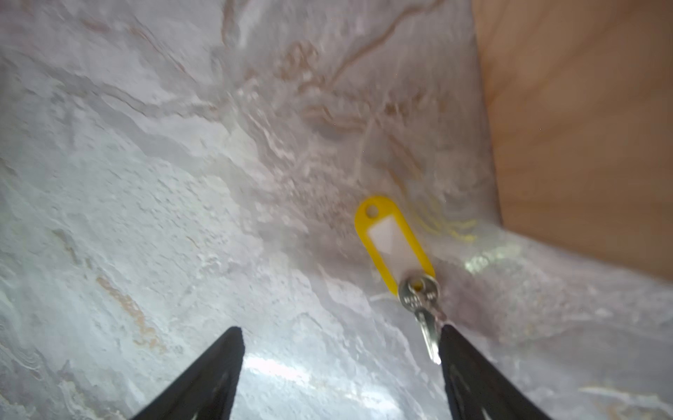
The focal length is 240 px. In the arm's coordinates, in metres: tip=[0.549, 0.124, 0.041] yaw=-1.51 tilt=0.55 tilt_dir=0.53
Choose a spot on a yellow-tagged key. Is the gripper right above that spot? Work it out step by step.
Yellow-tagged key: at (395, 243)
Going straight down, the gripper lands at: (348, 313)
Offset right in the picture ≈ 0.023 m
Offset up in the picture ≈ 0.034 m
Picture right, in the arm's axes = (cos(yaw), sin(yaw)) = (cos(-1.51), sin(-1.51)) = (0.061, -0.998)
Picture up, in the arm's axes = (-sin(yaw), cos(yaw)) = (0.998, 0.061)
Move = offset right · picture right + offset up · picture up = 0.023 · (0.061, -0.998) + 0.034 · (0.998, 0.061) = (0.035, -0.021) m
New position = tip + move = (0.549, 0.124) + (0.035, -0.021) = (0.584, 0.103) m
Distance to move = √(0.035² + (-0.021)²) = 0.041 m
Lined up (within 0.02 m)? 0.041 ≥ 0.02, so no
